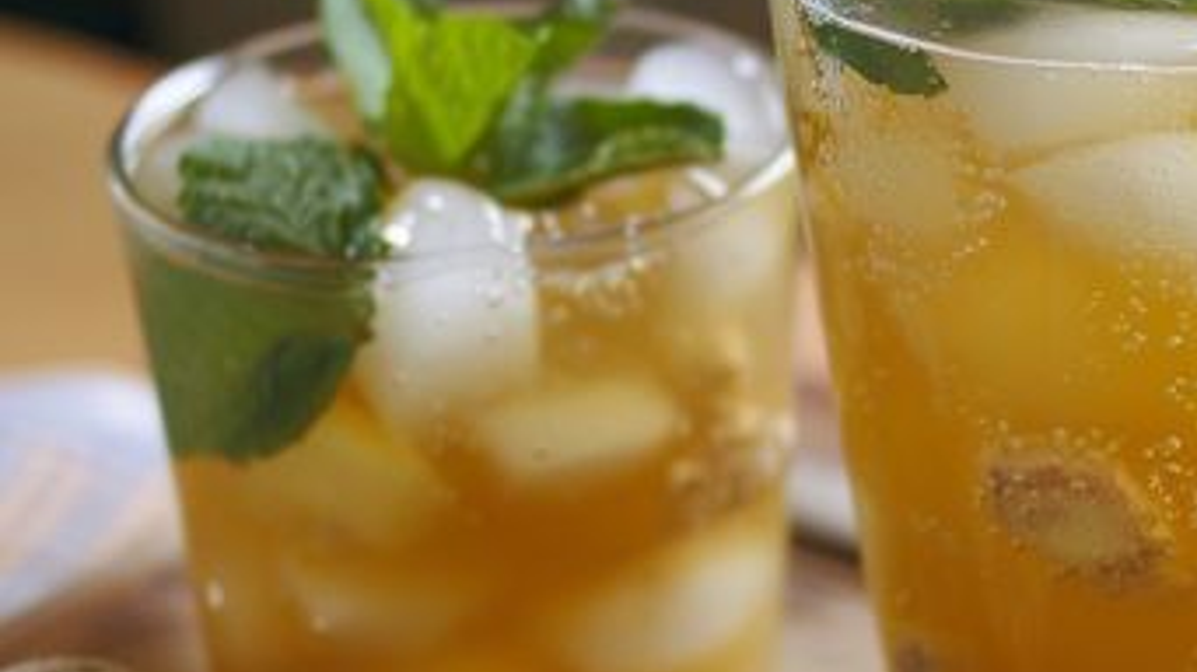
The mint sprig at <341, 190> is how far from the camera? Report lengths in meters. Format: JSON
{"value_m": 0.509}
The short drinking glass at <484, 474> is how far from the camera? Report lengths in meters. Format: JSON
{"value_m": 0.510}
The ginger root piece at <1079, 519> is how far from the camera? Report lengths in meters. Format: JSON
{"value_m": 0.470}
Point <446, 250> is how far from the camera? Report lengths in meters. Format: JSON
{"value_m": 0.502}
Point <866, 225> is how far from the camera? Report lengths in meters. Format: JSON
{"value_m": 0.471}
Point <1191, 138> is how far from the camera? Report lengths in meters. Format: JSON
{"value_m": 0.448}
